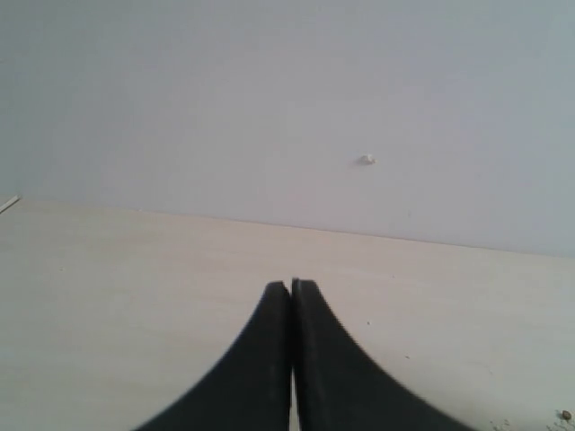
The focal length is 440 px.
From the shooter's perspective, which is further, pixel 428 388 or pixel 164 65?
pixel 164 65

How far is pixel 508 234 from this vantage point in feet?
2.363

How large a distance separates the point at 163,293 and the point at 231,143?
0.238 meters

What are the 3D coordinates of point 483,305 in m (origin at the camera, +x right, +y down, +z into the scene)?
(0.251, 0.140, 0.566)

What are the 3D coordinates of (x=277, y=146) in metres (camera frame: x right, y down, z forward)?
(-0.013, -0.071, 0.644)

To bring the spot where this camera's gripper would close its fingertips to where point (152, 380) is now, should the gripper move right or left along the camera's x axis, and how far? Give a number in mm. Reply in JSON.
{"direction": "left", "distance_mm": 117}

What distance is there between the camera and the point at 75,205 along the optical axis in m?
0.674

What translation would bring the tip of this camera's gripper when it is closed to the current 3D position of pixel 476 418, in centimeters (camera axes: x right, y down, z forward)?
(16.7, 16.6, 27.5)

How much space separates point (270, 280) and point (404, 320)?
0.543ft

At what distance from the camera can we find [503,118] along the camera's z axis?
0.634 meters

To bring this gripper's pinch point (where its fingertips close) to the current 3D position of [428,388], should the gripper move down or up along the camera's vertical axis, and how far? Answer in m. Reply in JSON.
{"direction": "down", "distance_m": 0.150}

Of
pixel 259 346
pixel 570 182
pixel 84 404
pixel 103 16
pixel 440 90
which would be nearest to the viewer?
pixel 259 346

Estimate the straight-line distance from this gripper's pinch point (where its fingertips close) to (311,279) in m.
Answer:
0.456

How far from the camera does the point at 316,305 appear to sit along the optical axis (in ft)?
0.329

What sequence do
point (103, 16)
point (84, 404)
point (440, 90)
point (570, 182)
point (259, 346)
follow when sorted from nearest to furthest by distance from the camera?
point (259, 346) → point (84, 404) → point (103, 16) → point (440, 90) → point (570, 182)

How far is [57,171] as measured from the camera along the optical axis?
65.1 cm

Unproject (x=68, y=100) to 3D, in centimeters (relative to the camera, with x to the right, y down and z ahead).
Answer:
(-29.4, -13.0, 60.6)

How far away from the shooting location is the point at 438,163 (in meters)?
0.662

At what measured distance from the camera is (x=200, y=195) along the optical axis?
674 mm

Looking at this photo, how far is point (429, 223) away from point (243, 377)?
67.6 centimetres

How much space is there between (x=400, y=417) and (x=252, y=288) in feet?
1.582

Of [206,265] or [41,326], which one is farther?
[206,265]

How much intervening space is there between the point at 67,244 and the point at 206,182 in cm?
20.2

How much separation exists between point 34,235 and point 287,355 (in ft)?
1.942

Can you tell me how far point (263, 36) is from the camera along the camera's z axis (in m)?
0.576

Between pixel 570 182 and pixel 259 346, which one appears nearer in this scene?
pixel 259 346

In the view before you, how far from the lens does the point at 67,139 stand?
24.80 inches
